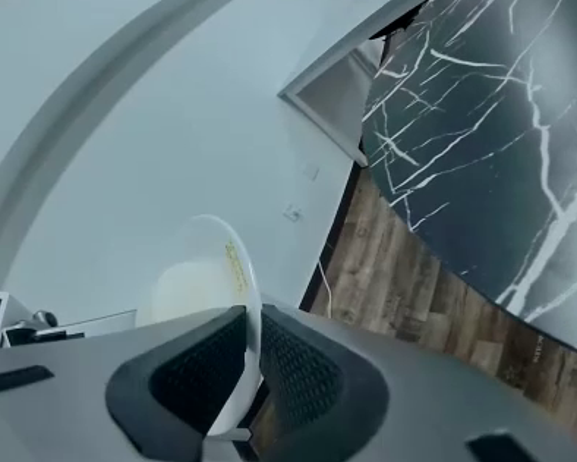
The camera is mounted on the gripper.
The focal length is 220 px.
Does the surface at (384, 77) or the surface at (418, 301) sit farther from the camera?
The surface at (418, 301) is further.
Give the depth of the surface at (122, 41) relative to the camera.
About 21.5 inches from the camera.
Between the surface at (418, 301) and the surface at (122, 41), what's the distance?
Approximately 62.3 inches.
